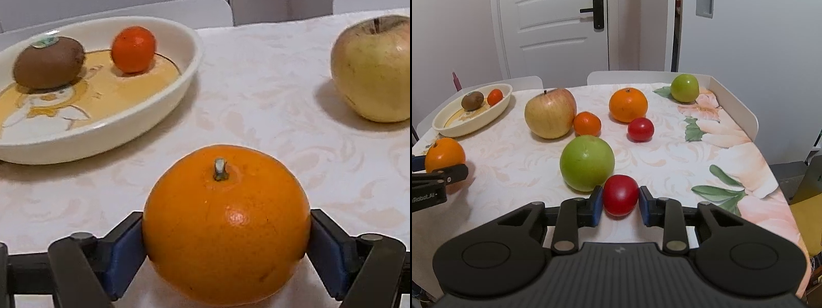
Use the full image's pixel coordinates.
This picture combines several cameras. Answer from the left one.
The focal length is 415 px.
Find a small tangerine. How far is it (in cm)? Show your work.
Position in the image: (134, 49)
Edges: (133, 26), (133, 75)
Size in the image = 75 − 26 = 49 px
Real size ≈ 3.9 cm
Distance from the camera = focal length × real size ÷ size in the image = 415 × 3.9 ÷ 49 = 33.0 cm
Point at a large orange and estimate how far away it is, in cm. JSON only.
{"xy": [227, 224], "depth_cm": 11.8}
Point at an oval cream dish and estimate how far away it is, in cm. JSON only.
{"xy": [145, 111], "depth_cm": 23.1}
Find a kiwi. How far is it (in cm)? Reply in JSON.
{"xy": [48, 62], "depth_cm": 29.9}
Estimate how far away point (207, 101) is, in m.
0.290
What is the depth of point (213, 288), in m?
0.119
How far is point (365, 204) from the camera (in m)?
0.196
